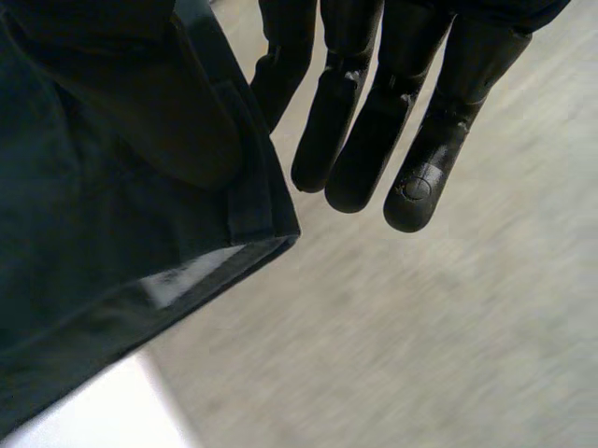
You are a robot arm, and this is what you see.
Pick the farther one: pixel (246, 50) or pixel (262, 317). Answer: Pixel (246, 50)
Can you measure pixel (533, 99) to pixel (262, 317)? Answer: 0.693 m
Is pixel (445, 289) less than 0.3 m out from the lens? Write 1 for yes and 0 for no. Answer: 0
Please verify whether the lens is less than 2 m from pixel (350, 384). Write 1 for yes and 0 for no. Answer: 1
